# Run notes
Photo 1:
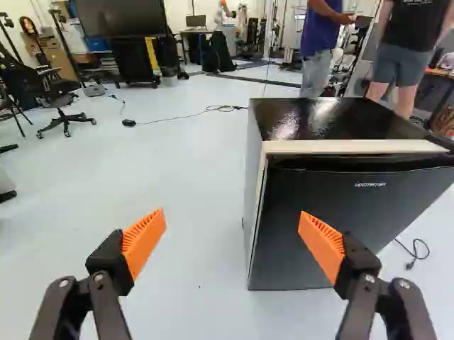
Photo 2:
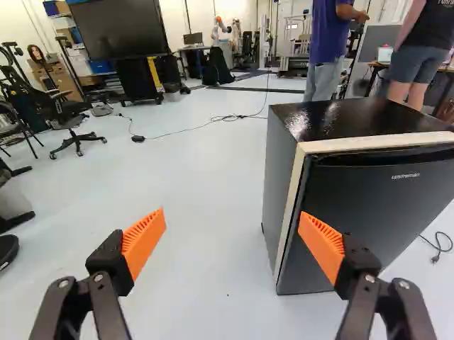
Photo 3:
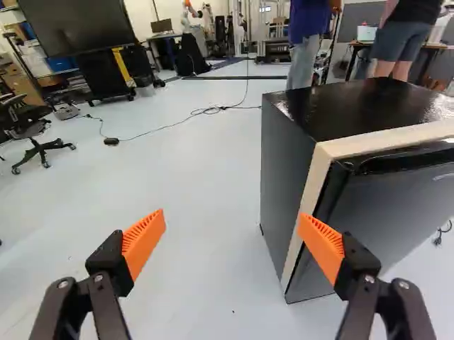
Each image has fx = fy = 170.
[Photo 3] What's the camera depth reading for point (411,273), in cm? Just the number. 78.3
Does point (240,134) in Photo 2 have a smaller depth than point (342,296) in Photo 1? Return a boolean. False
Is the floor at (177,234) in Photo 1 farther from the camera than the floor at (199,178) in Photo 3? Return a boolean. False
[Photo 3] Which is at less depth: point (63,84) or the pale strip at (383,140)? pale strip at (383,140)
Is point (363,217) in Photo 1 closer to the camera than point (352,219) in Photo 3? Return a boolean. False
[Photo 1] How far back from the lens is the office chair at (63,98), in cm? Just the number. 177.9
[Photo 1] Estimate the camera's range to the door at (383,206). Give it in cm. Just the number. 42.3
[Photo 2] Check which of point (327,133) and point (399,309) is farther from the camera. point (327,133)
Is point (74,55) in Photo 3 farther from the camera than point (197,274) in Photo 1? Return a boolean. True
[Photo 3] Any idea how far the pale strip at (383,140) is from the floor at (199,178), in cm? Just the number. 126.6
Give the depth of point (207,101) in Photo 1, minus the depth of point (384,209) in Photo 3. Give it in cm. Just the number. 271.2
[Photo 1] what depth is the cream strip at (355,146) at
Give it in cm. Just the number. 37.9
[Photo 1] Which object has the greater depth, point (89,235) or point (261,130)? point (89,235)
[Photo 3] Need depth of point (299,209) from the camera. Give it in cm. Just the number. 44.2
